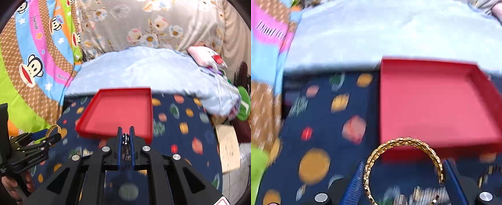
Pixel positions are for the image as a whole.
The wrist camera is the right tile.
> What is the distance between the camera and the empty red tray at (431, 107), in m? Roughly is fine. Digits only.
0.34
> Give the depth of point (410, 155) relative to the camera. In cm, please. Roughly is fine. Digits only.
24
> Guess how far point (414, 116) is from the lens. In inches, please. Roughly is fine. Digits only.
13
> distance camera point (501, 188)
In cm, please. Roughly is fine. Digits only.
20
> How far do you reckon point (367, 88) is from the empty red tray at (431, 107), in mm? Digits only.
145
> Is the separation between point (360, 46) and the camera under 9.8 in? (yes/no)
no
